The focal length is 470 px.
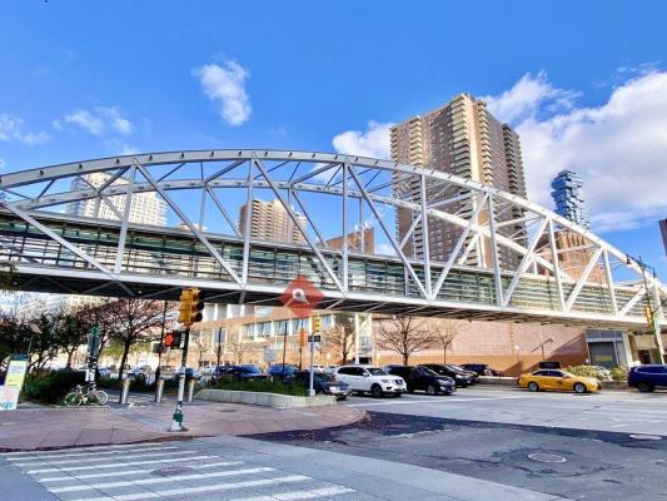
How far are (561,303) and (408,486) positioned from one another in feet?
140

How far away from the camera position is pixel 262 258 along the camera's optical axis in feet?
114

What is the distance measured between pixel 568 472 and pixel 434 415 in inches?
397

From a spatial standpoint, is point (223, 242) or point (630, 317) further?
point (630, 317)

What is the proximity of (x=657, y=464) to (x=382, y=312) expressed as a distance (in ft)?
112

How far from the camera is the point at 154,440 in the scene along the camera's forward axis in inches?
498

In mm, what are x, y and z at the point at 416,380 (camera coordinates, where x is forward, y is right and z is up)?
(31243, 5561, -8697)

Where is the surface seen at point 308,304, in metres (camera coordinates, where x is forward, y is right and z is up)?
(36.19, -1.91, -4.21)

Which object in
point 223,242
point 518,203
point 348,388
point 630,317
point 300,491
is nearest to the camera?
point 300,491

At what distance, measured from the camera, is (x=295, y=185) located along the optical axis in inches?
1512

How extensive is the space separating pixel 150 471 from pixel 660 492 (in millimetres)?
8353

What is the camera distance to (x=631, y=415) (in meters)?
16.6

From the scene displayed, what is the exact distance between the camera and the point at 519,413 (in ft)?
58.5

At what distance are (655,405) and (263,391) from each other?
17965 millimetres

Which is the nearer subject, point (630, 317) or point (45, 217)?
point (45, 217)

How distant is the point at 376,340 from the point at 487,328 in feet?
52.2

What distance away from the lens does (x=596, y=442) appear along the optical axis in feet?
36.4

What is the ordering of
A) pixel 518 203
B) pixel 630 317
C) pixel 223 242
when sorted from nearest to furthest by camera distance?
1. pixel 223 242
2. pixel 518 203
3. pixel 630 317

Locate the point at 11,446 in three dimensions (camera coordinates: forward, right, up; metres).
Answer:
(11.36, -7.65, -4.66)

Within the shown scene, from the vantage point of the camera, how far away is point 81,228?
29268 mm

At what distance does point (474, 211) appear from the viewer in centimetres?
4144

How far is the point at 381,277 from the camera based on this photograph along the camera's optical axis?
39618 millimetres

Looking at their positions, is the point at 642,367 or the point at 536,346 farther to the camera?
the point at 536,346
